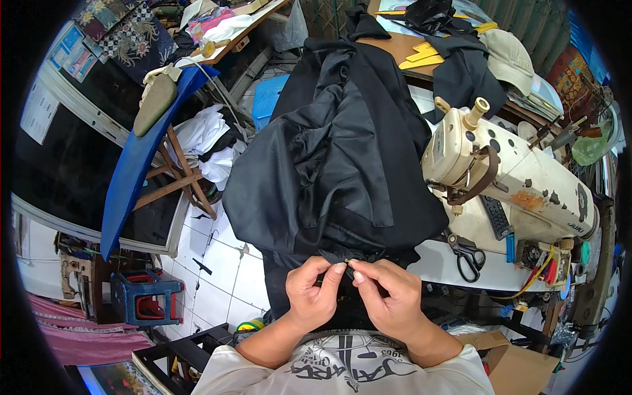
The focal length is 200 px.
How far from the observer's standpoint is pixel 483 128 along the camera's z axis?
16.3 cm

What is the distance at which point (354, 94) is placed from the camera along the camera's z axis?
34.7 cm

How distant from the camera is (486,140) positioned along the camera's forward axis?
0.160 meters

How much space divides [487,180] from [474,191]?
0.062 ft

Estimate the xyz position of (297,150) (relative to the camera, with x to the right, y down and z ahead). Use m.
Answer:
(-0.040, -0.075, 0.313)

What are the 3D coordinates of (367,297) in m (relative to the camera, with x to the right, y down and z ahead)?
(0.054, 0.118, 0.218)

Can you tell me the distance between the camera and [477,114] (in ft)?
0.470

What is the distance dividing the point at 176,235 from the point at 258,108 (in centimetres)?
118.0

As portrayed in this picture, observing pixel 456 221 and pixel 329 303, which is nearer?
pixel 329 303

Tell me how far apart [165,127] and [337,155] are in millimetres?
806

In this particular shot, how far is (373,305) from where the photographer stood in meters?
0.211

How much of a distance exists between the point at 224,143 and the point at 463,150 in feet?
3.526

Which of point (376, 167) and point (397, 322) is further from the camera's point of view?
point (376, 167)

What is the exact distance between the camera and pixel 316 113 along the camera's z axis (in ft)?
1.235

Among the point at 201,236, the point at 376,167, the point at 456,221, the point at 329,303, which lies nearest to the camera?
the point at 329,303

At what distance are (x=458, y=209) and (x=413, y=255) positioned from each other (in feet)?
0.435

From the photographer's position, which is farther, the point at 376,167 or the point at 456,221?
the point at 456,221

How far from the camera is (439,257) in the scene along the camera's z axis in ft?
1.110

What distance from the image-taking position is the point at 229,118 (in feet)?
3.234

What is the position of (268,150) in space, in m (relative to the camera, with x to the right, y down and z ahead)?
(-0.076, -0.067, 0.274)

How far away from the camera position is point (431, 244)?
13.71 inches

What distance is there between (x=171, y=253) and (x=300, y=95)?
4.960ft

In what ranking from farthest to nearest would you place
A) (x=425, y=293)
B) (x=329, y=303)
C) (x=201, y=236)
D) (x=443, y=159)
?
(x=201, y=236) → (x=425, y=293) → (x=329, y=303) → (x=443, y=159)
